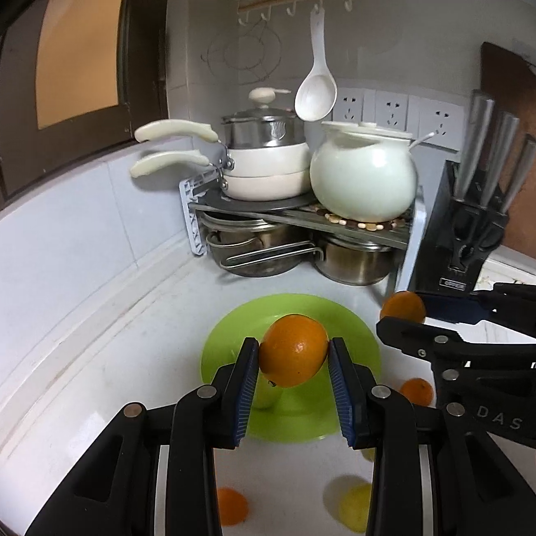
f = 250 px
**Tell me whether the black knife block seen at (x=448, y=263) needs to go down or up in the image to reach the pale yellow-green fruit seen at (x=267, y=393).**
down

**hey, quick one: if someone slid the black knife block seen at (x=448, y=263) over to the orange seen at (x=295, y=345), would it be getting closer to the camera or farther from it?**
closer

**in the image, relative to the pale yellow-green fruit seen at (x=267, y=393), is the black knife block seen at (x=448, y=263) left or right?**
right

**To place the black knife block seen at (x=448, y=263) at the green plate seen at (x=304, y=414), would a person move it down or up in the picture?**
down

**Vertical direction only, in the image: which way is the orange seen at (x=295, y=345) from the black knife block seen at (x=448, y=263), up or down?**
down

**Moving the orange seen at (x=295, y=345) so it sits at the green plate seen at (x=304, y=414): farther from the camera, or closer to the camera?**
farther

